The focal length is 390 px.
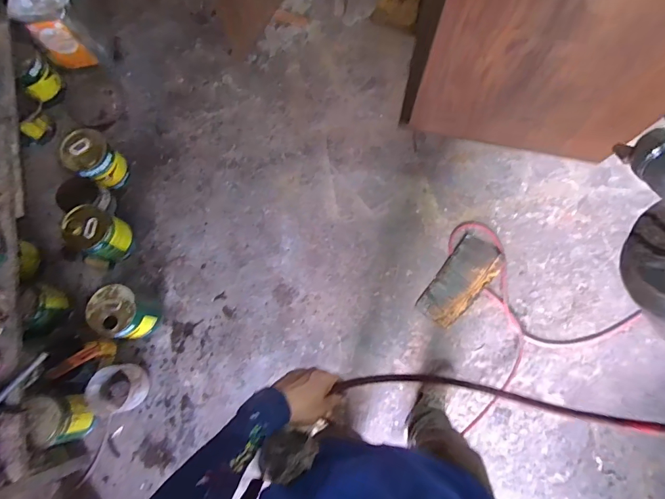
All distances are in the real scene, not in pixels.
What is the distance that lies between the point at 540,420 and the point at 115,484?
1543 mm

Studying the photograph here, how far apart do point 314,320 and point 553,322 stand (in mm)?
915

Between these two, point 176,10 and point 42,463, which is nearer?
point 42,463

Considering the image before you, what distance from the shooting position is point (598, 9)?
48.7cm

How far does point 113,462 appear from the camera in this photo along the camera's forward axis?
55.56 inches

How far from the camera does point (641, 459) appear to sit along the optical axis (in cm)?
133.8

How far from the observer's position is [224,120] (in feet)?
5.668

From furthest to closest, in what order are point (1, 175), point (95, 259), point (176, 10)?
point (176, 10)
point (95, 259)
point (1, 175)

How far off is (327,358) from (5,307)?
1063 mm

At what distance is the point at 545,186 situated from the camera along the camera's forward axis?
5.268 ft

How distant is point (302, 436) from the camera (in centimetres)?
59.5

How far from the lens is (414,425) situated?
119.0 cm

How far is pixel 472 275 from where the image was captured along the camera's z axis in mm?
1495

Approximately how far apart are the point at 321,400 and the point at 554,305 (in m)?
1.269

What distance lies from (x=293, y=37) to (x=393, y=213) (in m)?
1.053

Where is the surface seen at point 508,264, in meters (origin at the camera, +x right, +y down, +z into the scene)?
(0.691, 0.061, 1.526)

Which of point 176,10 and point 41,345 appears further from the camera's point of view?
point 176,10

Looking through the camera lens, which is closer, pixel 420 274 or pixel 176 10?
pixel 420 274

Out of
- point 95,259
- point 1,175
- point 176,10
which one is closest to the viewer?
point 1,175

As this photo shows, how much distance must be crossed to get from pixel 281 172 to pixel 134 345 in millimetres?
902

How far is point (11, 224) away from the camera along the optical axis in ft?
4.154

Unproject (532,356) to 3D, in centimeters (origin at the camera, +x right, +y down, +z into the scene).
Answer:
(74.0, 39.5, 143.7)

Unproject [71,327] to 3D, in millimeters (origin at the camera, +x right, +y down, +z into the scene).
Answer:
(-996, 299, 1480)
